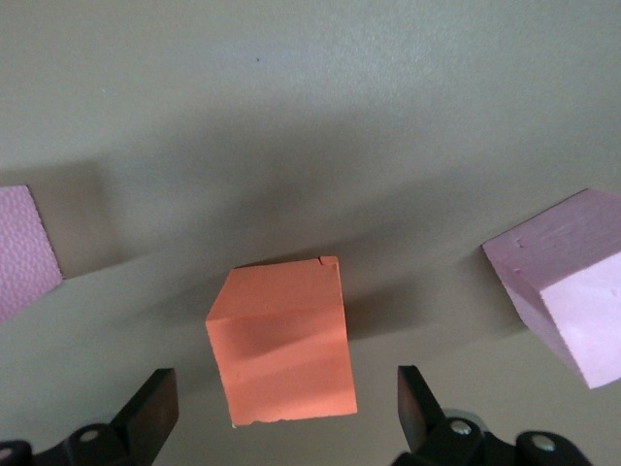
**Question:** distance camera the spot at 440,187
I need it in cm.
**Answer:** Approximately 20.0cm

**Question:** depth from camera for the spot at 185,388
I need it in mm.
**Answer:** Approximately 245mm

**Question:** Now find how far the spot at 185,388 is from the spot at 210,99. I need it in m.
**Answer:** Approximately 0.181m

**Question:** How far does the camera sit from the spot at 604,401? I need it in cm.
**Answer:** Approximately 24.0cm

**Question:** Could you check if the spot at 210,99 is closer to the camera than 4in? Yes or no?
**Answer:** No

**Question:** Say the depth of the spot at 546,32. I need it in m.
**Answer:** Approximately 0.175m

